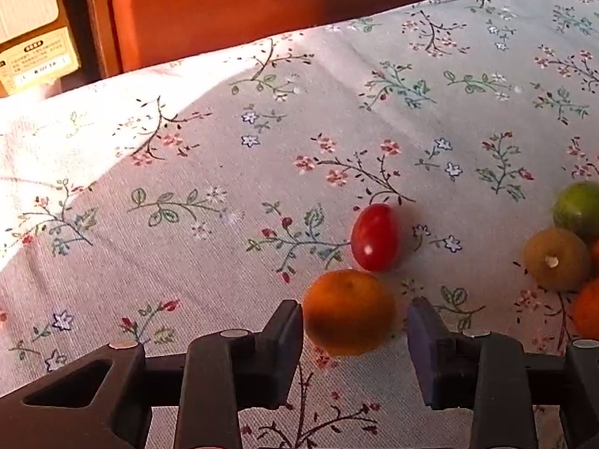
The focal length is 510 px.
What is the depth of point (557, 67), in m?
0.341
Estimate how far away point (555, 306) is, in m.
0.205
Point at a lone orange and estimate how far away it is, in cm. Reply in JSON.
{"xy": [350, 306], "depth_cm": 15.1}
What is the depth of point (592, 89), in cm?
32.9
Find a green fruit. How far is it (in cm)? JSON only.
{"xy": [582, 204], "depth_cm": 21.9}
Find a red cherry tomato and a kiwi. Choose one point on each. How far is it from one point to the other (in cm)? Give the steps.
Red cherry tomato: pixel (376, 236), depth: about 20.1 cm
Kiwi: pixel (556, 259), depth: about 19.7 cm
Gap across the image: about 7.5 cm
Depth gap = 20.1 - 19.7 = 0.4 cm
Distance = sqrt(gap across the image^2 + depth gap^2) = sqrt(7.5^2 + 0.4^2) = 7.5 cm
